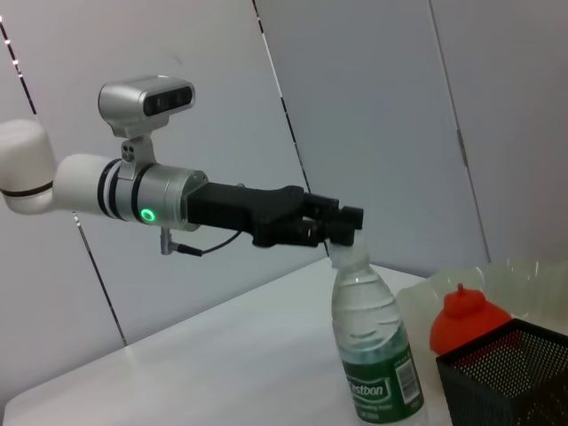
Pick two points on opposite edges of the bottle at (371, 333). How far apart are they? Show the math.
Physical size ≈ 5.8 cm
Edge pixels: (336, 343), (403, 325)
Size in pixels = √((403 − 336)² + (343 − 325)²) = 69 px
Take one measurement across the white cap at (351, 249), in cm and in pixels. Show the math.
Physical size ≈ 3.1 cm
Edge pixels: (330, 254), (366, 246)
Size in pixels = √((366 − 330)² + (254 − 246)²) = 37 px
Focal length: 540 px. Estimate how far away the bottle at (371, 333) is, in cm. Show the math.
Distance = focal length × physical size ÷ size in pixels = 540 × 5.8 ÷ 69 = 45.4 cm
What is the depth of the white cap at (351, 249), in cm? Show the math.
Distance = focal length × physical size ÷ size in pixels = 540 × 3.1 ÷ 37 = 45.2 cm
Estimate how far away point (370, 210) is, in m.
0.89
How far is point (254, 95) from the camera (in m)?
0.97
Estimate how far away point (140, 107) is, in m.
0.44
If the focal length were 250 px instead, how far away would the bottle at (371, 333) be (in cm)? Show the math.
Distance = focal length × physical size ÷ size in pixels = 250 × 5.8 ÷ 69 = 21.0 cm
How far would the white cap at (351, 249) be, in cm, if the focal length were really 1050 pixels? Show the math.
Distance = focal length × physical size ÷ size in pixels = 1050 × 3.1 ÷ 37 = 88.0 cm
